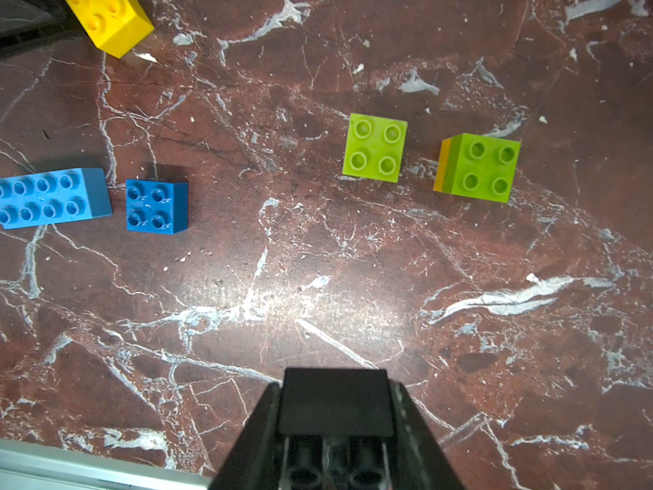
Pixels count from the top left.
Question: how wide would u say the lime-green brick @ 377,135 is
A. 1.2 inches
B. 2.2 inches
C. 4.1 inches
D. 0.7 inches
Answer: A

